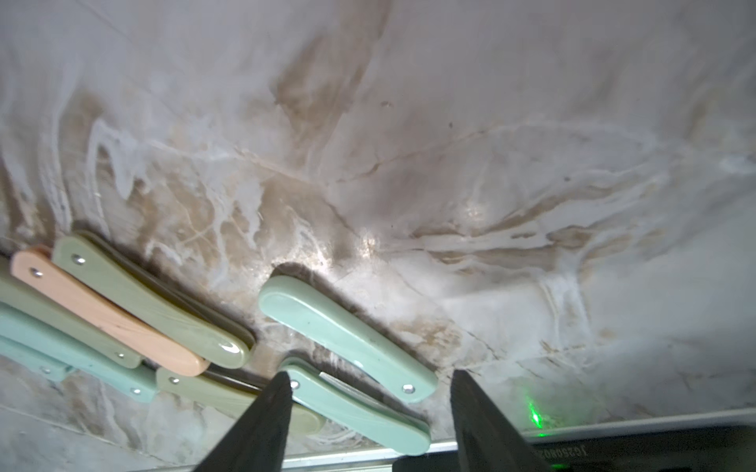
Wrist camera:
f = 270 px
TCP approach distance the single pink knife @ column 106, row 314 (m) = 0.039
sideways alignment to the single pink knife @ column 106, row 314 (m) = left by 0.135
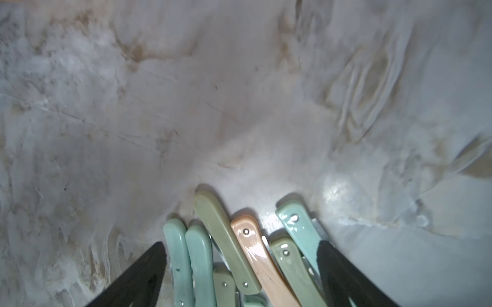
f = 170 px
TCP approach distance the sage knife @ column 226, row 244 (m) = 0.040
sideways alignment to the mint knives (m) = left by 0.041
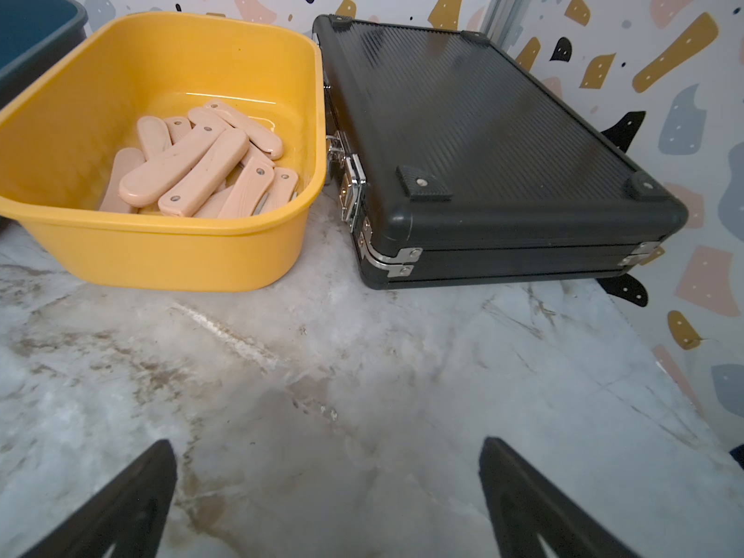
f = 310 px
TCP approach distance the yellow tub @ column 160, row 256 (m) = 0.072
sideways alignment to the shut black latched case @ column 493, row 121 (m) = right by 0.119
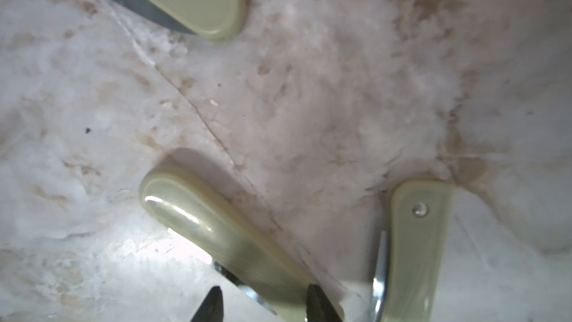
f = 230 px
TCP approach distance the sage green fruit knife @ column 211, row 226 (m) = 0.011
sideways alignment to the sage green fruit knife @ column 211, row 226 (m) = left by 0.022
